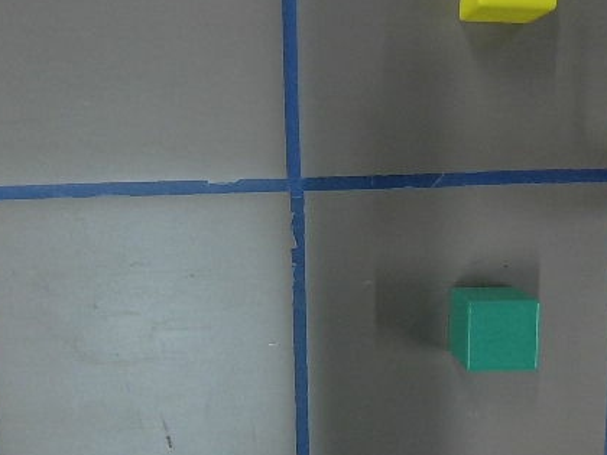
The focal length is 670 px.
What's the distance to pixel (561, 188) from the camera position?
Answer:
493 mm
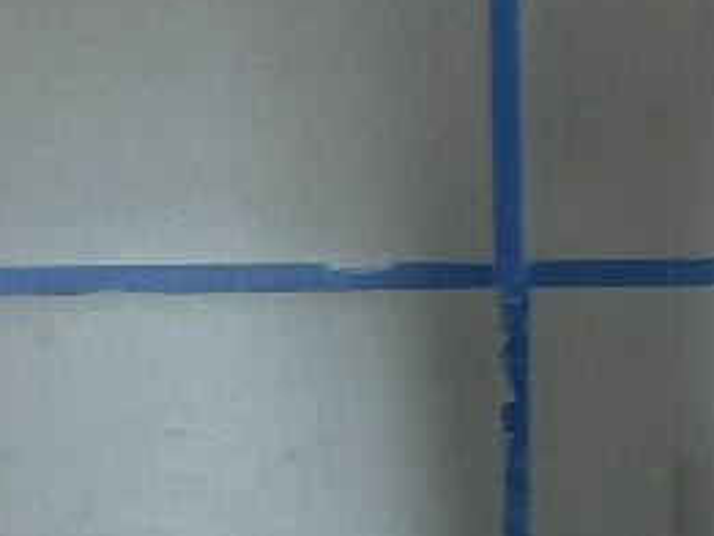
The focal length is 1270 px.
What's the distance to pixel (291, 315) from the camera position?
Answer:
440 mm
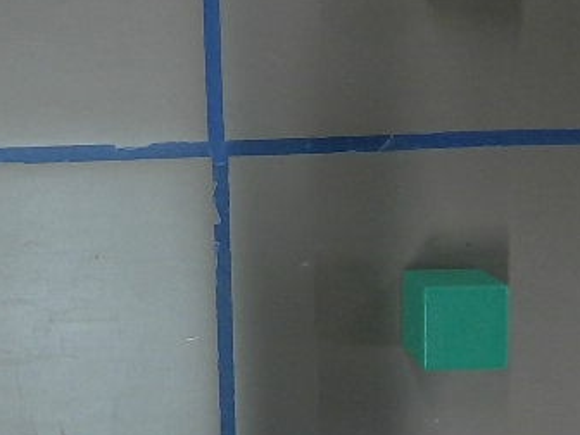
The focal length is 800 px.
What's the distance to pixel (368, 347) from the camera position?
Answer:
514 mm
